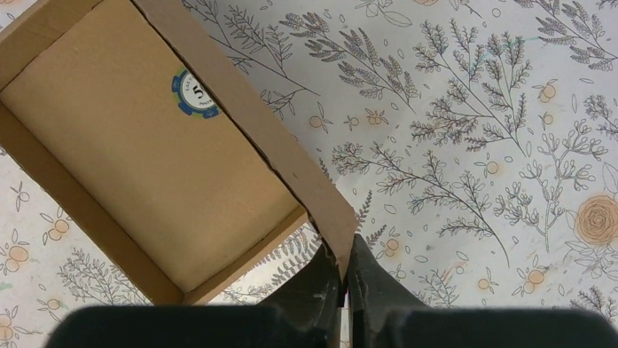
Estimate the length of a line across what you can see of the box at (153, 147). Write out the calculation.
True span ≈ 20.0 cm
Edges: (31, 8), (254, 263)
Span in the image = sqrt((254 - 31)^2 + (263 - 8)^2) = 339 px
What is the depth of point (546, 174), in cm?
28.9
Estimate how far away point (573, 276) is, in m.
0.301
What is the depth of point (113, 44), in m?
0.253
